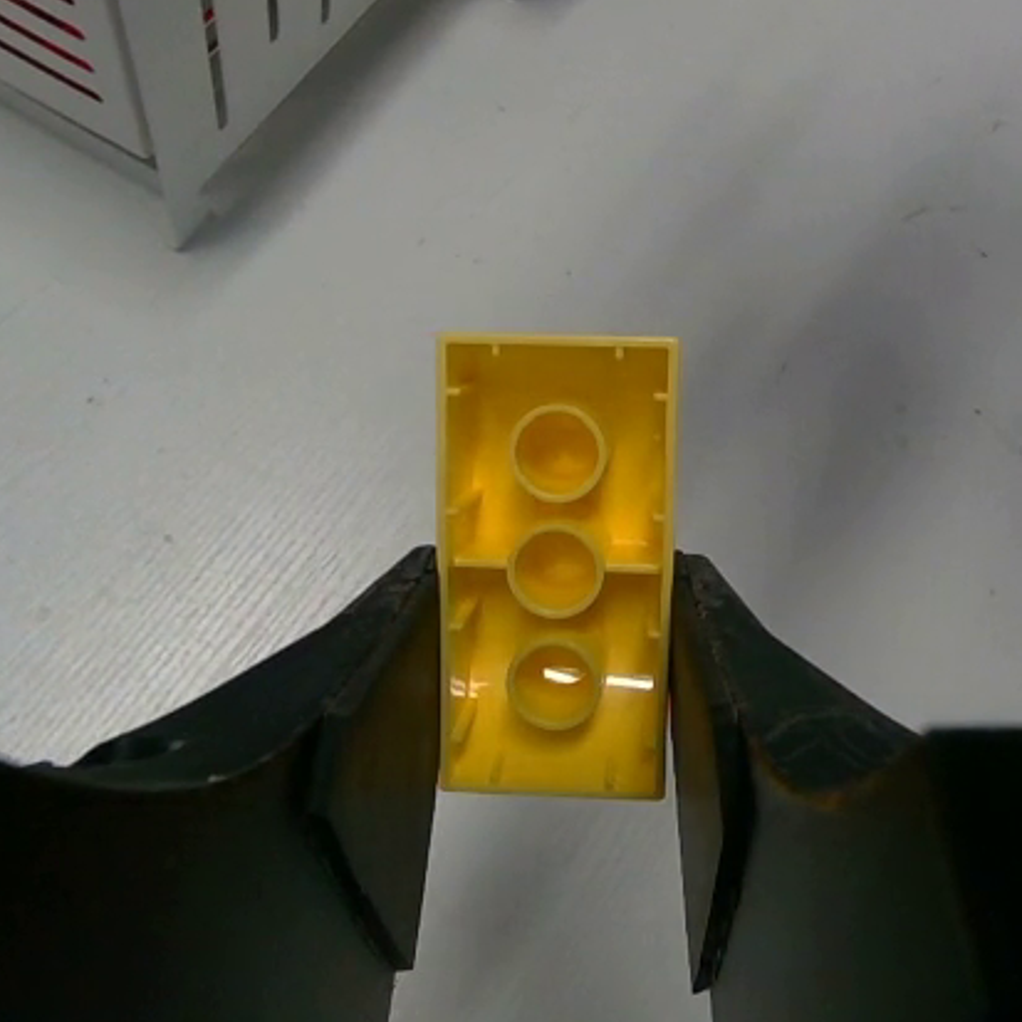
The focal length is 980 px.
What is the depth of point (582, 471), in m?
0.140
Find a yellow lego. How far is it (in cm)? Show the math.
Pixel: (555, 424)
Endpoints: (548, 793), (558, 338)
Apparent size = sqrt((558 - 548)^2 + (793 - 338)^2) = 455 px
Actual size: about 6.3 cm
Distance = focal length * actual size / apparent size = 980 * 6.3 / 455 = 13.6 cm
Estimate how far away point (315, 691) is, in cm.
9.0
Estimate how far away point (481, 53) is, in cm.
41.3
